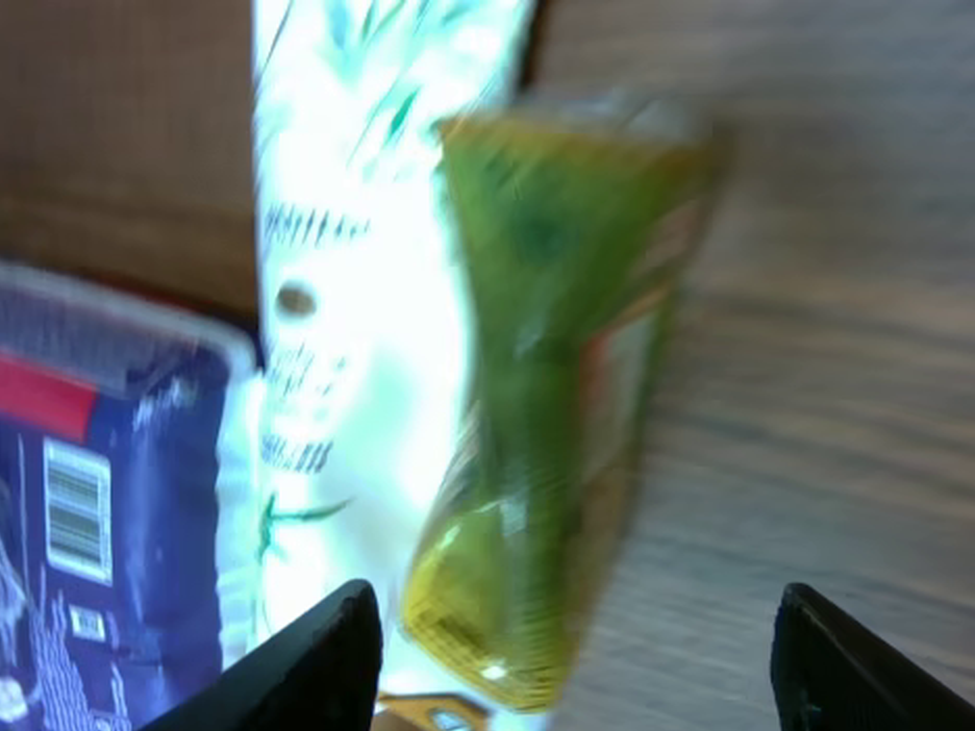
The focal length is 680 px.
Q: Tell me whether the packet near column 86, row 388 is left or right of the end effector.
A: Left
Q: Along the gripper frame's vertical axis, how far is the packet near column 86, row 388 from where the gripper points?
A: Up by 0.005 m
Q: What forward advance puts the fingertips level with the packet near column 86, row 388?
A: ~0.063 m
